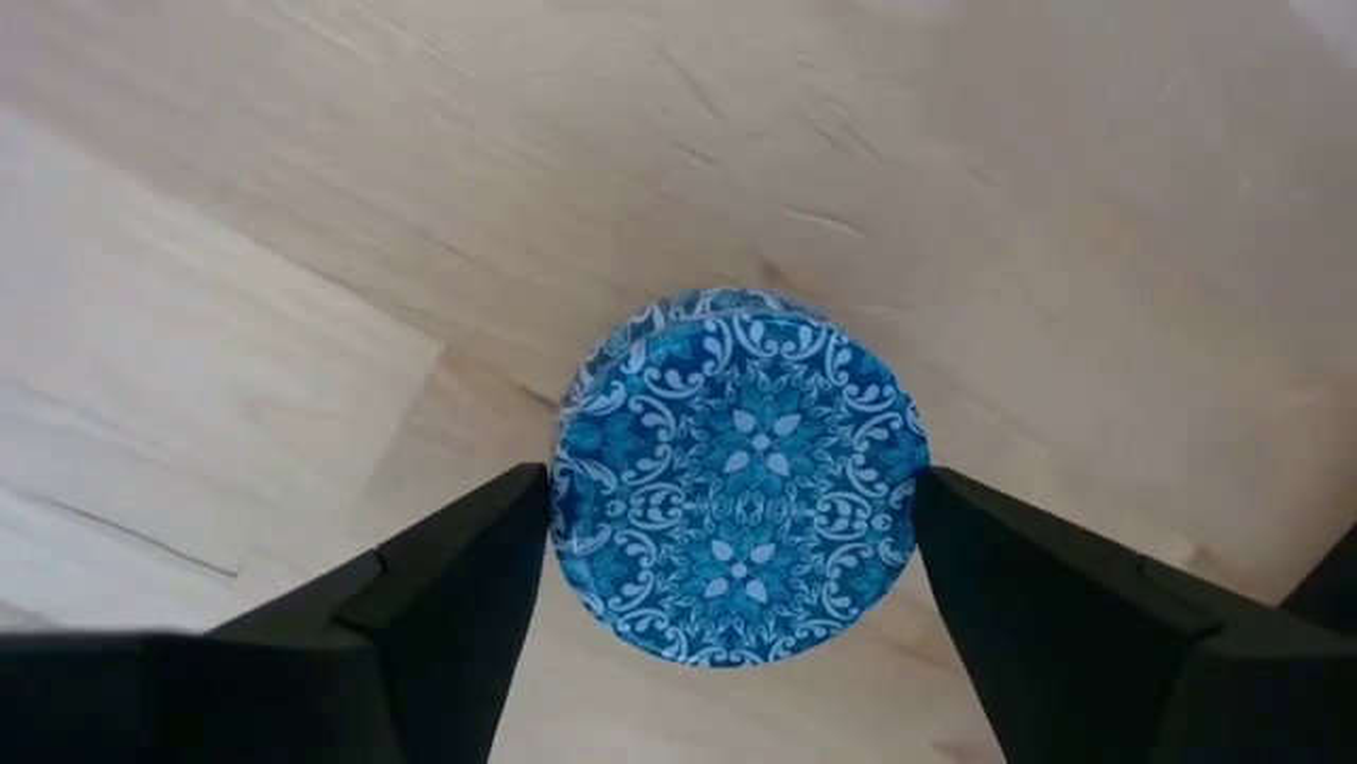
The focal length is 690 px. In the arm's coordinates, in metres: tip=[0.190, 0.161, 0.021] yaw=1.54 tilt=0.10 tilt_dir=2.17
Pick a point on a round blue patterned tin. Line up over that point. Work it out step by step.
Round blue patterned tin: at (736, 478)
Going straight down, the gripper lands at: (741, 495)
Gap right in the picture ≈ -0.002 m
Gap up in the picture ≈ 0.006 m
Picture right, in the arm's axes = (cos(yaw), sin(yaw)) = (cos(1.54), sin(1.54)) = (0.031, 1.000)
Picture up, in the arm's axes = (-sin(yaw), cos(yaw)) = (-1.000, 0.031)
Move = gap right * picture right + gap up * picture up = -0.002 * (0.031, 1.000) + 0.006 * (-1.000, 0.031) = (-0.006, -0.002) m
New position = tip + move = (0.190, 0.161) + (-0.006, -0.002) = (0.184, 0.159) m
Length of the move = sqrt((-0.006)^2 + (-0.002)^2) = 0.006 m
Already lined up (within 0.02 m)? 0.006 < 0.02, so yes
